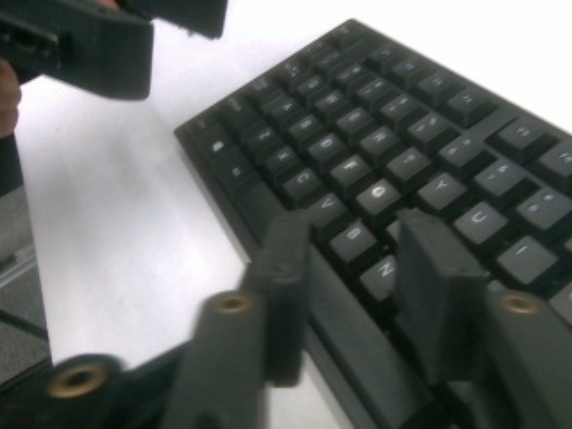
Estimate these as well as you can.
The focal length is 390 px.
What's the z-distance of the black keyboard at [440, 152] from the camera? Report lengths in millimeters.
Depth: 151 millimeters.
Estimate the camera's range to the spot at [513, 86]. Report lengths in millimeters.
I'd say 190 millimeters.
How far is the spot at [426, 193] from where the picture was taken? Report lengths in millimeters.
143 millimeters or so.
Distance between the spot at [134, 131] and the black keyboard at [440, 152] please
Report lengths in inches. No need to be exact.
8 inches or so.
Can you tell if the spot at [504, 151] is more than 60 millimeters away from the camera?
yep
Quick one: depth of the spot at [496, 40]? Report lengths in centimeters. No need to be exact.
Depth: 21 centimeters.
